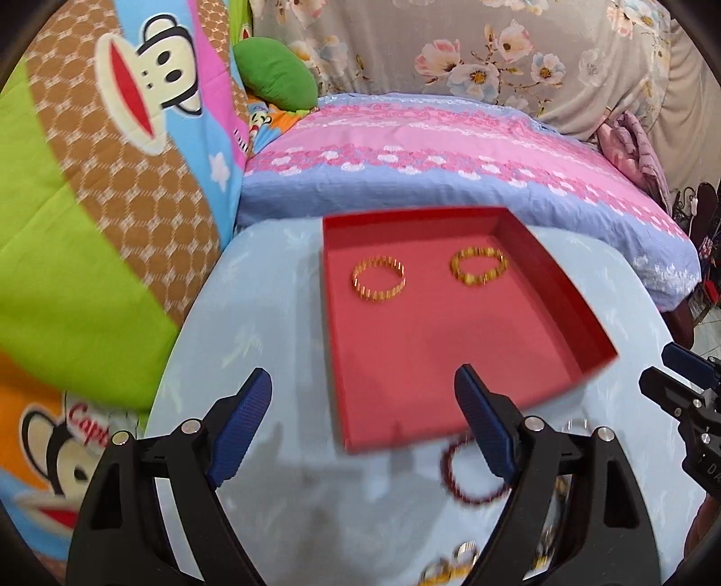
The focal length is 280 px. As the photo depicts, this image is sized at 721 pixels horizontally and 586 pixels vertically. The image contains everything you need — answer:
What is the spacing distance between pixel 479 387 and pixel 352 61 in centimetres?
116.2

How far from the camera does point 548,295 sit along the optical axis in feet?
0.846

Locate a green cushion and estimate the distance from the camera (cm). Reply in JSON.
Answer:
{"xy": [275, 77], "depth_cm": 58.9}

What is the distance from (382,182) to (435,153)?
173 mm

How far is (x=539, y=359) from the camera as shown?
0.221 metres

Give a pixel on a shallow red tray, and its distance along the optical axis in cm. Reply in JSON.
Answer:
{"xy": [559, 289], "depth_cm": 24.0}

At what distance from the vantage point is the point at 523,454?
0.198ft

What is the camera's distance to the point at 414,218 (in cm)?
31.6

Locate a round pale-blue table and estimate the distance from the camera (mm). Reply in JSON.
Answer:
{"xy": [271, 316], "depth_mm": 269}

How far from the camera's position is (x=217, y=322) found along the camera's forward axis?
0.863 feet

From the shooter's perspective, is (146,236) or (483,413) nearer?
(483,413)

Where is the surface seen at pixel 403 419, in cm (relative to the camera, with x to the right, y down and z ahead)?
(3.3, 9.7, 19.6)

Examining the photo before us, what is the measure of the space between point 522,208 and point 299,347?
40.3 cm

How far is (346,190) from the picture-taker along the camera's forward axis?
404 millimetres

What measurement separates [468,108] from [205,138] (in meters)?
0.927

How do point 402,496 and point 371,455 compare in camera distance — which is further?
point 371,455

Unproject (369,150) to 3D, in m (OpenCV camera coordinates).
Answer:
(0.018, -0.271, 0.478)

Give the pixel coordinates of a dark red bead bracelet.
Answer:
(478, 499)

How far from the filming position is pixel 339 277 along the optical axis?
299 millimetres

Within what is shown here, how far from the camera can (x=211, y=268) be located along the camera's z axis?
1.065 ft

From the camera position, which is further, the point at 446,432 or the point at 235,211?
the point at 235,211
